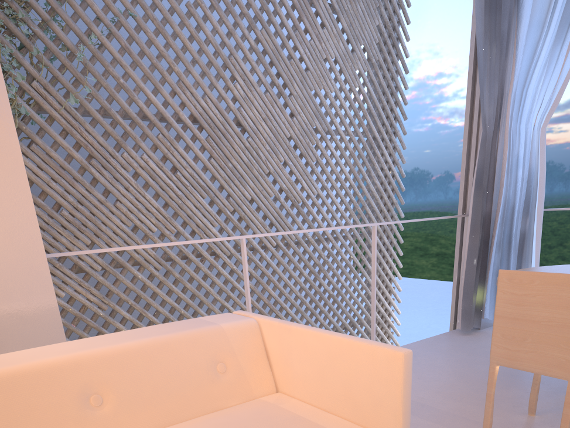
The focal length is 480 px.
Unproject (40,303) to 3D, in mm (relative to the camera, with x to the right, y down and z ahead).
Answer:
(-544, 187, 1084)

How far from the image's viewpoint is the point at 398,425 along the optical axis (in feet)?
2.28

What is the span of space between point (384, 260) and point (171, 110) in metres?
2.20

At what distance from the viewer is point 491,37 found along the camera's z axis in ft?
6.71

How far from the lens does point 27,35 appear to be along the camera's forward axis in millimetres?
2787

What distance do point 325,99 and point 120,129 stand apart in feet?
5.24

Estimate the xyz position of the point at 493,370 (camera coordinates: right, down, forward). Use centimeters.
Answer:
(48, 34, 106)

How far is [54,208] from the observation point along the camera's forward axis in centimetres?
273

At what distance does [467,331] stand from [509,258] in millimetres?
335

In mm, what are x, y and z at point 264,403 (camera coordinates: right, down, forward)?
(-40, 343, 870)

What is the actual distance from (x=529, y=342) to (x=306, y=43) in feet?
10.7

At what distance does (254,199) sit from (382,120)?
1554 millimetres

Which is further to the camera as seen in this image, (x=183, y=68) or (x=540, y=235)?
(x=183, y=68)

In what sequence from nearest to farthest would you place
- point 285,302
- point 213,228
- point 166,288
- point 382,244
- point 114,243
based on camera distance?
point 114,243 → point 213,228 → point 285,302 → point 166,288 → point 382,244

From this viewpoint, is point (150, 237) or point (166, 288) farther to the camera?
point (166, 288)

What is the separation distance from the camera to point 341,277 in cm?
419

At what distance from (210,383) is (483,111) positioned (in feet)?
5.25

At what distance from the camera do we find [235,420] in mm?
788

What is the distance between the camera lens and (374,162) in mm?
4481

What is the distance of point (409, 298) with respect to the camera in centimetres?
1058

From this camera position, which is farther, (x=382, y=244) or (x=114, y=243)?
(x=382, y=244)

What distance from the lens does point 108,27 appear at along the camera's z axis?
117 inches

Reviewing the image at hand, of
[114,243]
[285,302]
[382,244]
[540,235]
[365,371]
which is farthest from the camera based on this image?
[382,244]
